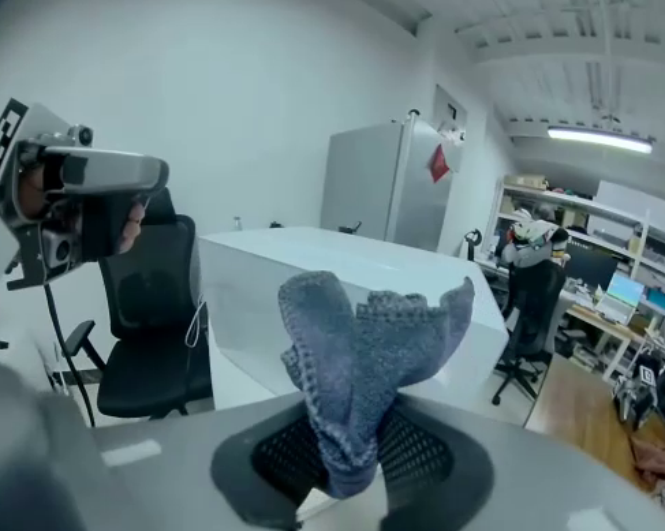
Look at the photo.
### Is the separation between the spot at pixel 200,381 and the camera under 100 cm?
yes

### Quick one: depth of the spot at pixel 507,253? I need it in cm. Number only.
103.6

### How far from the camera would you say the spot at pixel 526,171 is? I need it in cm. Number only.
258.3

